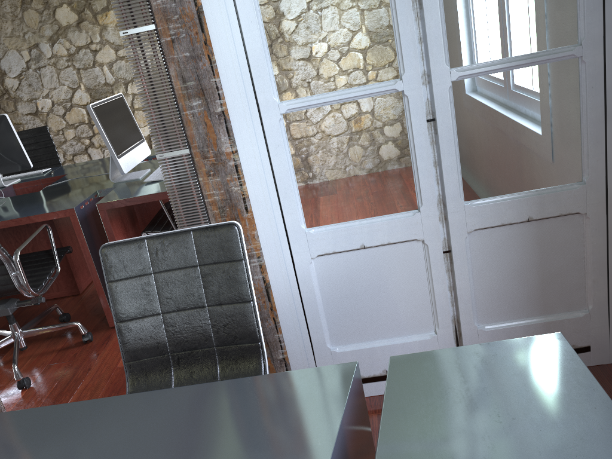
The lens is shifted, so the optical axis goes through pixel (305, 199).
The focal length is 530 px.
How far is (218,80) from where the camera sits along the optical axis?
1678 mm

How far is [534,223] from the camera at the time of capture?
183 cm

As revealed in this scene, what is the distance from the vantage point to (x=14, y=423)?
4.11ft

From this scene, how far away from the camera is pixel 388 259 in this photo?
1889 millimetres

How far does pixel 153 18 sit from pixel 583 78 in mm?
1355

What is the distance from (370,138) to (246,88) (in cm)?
44

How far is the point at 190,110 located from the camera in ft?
5.62

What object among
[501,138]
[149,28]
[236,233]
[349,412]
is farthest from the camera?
[501,138]

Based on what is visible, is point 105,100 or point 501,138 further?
point 105,100

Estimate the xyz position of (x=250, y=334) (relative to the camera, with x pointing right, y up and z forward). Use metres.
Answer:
(-0.16, -0.39, 1.53)

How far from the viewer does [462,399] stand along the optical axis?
104 cm

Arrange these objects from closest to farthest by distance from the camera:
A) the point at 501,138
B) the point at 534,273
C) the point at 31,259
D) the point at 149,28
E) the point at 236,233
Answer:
the point at 236,233, the point at 149,28, the point at 501,138, the point at 534,273, the point at 31,259

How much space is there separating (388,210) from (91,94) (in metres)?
3.74

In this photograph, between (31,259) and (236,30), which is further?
(31,259)

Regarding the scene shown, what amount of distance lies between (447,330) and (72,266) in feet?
8.44

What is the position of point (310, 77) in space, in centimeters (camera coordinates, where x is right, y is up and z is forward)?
(1, 39, 169)

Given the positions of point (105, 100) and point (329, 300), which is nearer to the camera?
point (329, 300)

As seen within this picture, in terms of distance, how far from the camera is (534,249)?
1858mm

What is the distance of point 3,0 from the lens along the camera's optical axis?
4455mm

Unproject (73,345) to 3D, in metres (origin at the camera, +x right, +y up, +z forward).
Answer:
(-1.28, -0.80, 2.91)

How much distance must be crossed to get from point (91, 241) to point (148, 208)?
2.59 ft

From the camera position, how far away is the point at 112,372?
2581mm

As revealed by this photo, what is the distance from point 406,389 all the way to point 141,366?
0.85m
